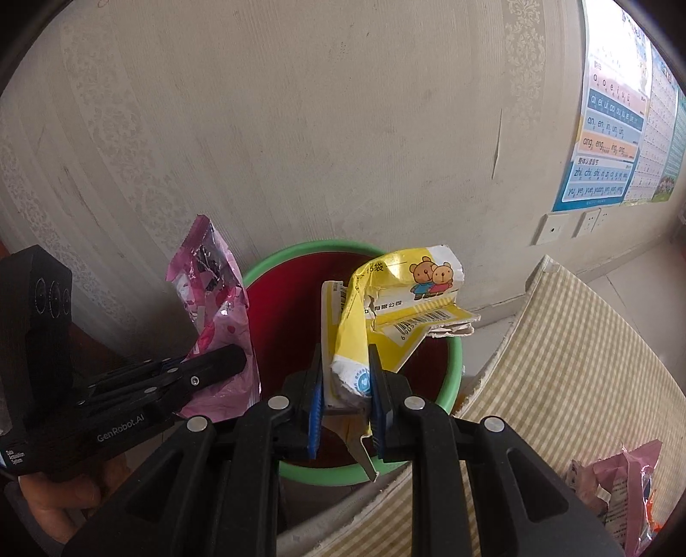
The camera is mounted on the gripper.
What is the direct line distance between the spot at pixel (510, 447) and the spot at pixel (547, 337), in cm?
23.1cm
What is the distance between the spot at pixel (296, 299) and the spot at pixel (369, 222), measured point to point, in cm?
15.0cm
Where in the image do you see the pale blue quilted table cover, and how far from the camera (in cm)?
This photo doesn't show any pale blue quilted table cover.
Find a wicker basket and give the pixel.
I can't find the wicker basket in this picture.
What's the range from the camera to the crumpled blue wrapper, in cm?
This image doesn't seem to have a crumpled blue wrapper in it.
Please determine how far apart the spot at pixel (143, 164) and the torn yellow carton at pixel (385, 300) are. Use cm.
32.2cm
